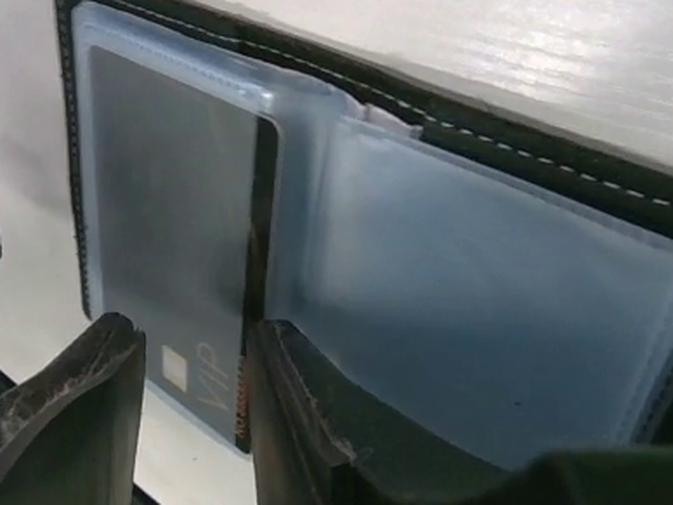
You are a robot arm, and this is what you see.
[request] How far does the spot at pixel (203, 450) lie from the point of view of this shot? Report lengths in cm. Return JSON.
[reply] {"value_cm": 21.4}
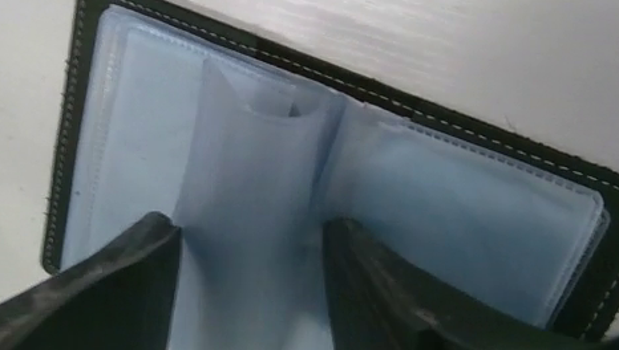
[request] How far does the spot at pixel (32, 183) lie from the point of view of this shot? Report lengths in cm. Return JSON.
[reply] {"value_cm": 19.4}
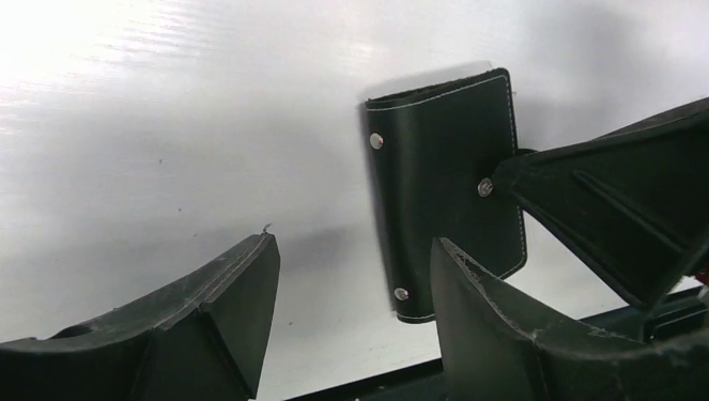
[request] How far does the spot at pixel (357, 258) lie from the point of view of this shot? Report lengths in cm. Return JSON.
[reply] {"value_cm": 21.2}
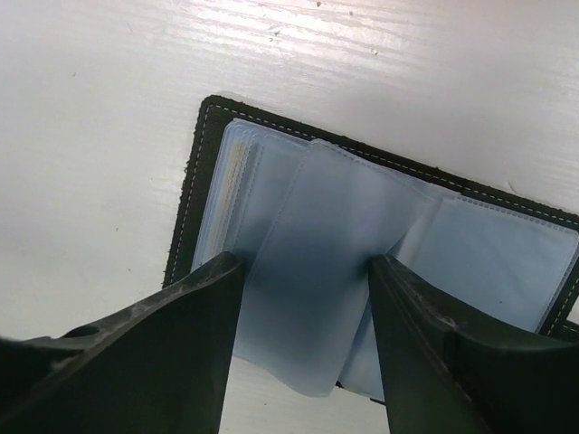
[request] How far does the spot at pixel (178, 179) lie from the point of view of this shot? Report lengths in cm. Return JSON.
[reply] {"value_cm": 16.0}
